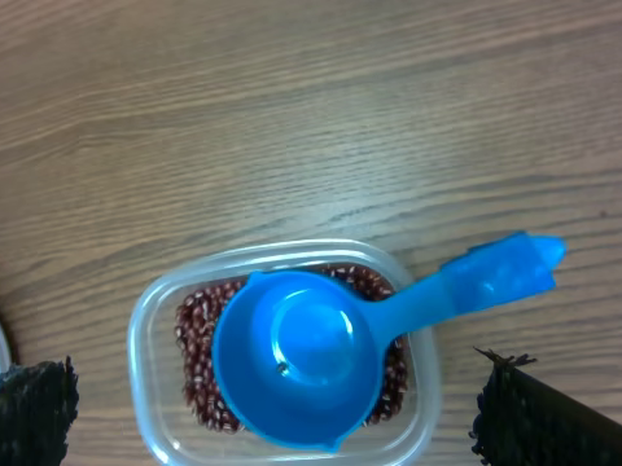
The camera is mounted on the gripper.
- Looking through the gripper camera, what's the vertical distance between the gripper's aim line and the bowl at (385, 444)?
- Down: 4.6 inches
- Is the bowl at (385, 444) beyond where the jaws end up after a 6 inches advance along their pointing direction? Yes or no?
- No
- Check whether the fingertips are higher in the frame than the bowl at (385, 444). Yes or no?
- Yes
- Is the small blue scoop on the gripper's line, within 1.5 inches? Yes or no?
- No
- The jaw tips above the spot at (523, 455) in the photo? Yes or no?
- Yes
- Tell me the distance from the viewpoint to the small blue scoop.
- 9.1 inches
